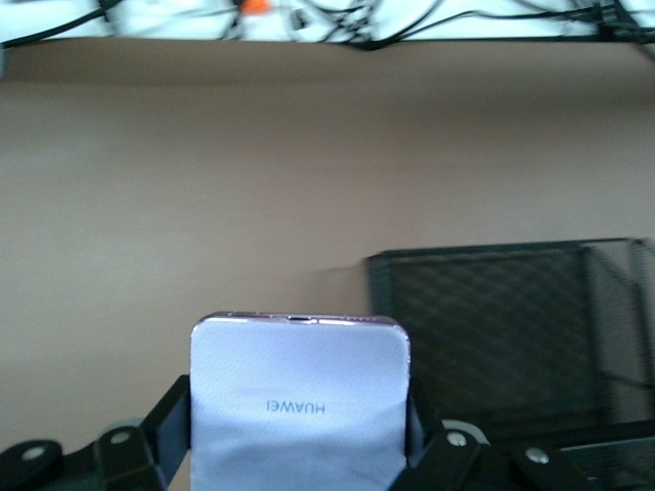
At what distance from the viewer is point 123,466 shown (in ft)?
0.317

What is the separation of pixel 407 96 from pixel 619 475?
0.368 meters

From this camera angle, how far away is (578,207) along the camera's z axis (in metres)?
0.428

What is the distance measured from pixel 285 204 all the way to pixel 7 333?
0.278m

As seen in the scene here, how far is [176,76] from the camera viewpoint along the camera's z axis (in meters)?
0.396

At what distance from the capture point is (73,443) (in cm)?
35.2

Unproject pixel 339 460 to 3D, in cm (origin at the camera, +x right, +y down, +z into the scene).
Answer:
(0.3, 7.4, 13.6)

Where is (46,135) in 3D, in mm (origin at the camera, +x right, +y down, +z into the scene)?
(-272, -107, 376)

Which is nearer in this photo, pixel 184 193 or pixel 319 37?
pixel 184 193

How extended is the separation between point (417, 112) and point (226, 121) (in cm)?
19.8

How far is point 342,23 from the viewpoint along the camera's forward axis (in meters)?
0.421

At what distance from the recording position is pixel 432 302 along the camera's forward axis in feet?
1.307

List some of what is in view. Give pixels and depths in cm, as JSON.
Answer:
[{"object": "small squarish pale lavender-white phone", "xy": [299, 404], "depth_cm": 13.6}]

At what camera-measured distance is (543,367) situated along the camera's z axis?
0.405 meters

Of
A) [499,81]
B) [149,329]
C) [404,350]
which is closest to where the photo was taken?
[404,350]

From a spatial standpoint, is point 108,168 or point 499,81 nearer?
point 108,168

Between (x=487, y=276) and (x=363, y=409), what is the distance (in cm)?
31.2

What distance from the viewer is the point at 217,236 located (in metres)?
0.384
